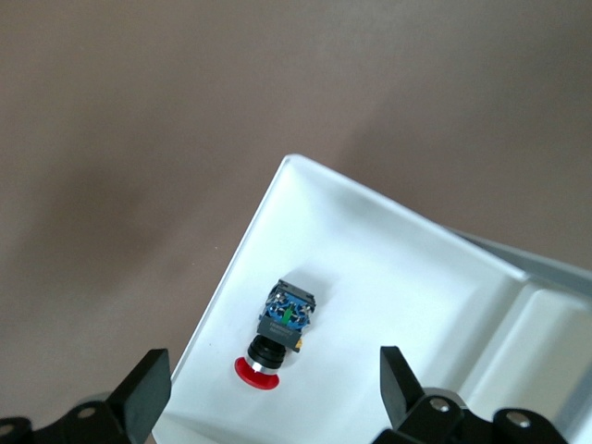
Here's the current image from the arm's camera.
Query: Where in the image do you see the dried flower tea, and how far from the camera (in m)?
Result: I can't spot any dried flower tea.
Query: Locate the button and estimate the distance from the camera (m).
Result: (282, 328), 0.28 m
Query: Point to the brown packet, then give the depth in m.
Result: The camera can't see the brown packet from here.
